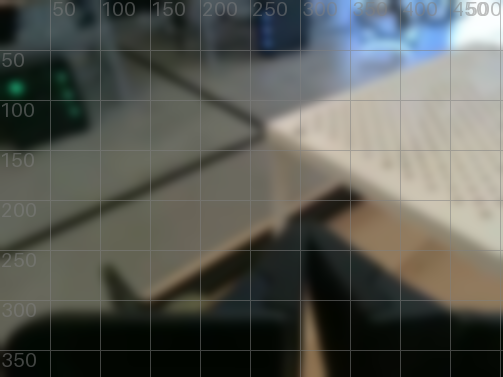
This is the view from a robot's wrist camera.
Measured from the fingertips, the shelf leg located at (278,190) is 23.1 cm away.
